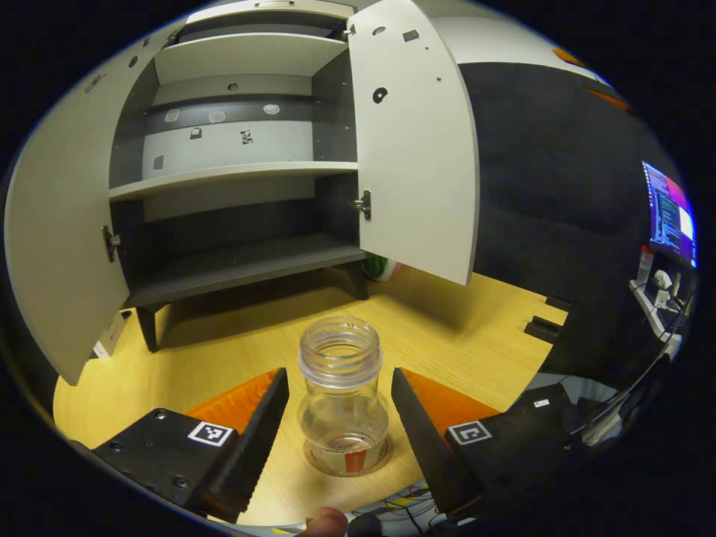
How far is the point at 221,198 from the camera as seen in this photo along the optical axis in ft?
1.69

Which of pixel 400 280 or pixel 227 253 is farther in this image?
pixel 400 280

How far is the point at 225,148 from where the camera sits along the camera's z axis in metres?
0.49

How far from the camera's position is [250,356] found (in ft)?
1.09

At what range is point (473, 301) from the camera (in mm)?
510

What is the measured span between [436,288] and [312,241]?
13.41 inches

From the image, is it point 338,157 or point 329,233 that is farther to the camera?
point 329,233

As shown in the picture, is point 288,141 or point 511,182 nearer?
point 288,141

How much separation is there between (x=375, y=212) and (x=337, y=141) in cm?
25.6

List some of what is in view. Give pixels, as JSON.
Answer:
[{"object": "bottle", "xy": [341, 394]}, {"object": "coaster", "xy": [348, 460]}]

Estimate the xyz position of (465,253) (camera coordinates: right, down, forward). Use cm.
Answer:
(14.0, -2.2, 28.7)

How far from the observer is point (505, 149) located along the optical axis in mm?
780

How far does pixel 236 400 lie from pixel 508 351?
16.09 inches

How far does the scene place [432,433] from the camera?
0.07m

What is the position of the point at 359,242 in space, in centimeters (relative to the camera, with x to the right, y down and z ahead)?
(0.3, -6.4, 51.6)

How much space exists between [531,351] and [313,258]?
0.46m

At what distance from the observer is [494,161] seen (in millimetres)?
780

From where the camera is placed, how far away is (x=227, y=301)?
501 millimetres
